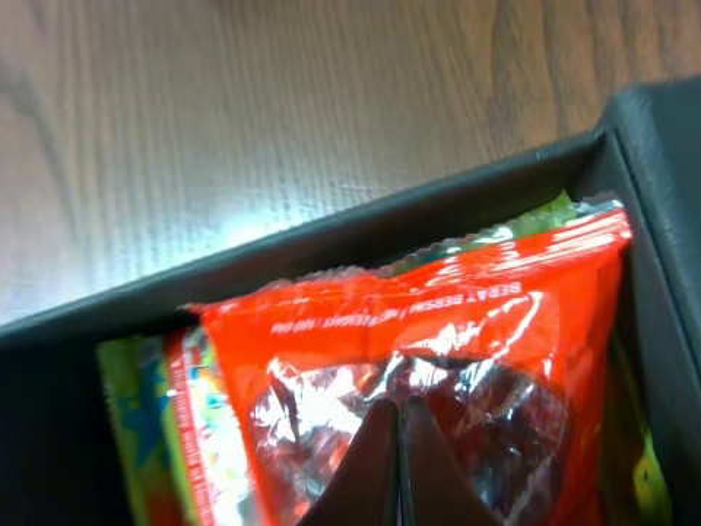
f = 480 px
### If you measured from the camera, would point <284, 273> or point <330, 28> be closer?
Point <284, 273>.

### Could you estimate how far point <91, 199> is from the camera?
~21.7 cm.

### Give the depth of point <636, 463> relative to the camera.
~11.3 cm.

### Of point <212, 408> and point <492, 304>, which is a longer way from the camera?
Point <212, 408>.

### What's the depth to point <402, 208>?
~9.1 cm.

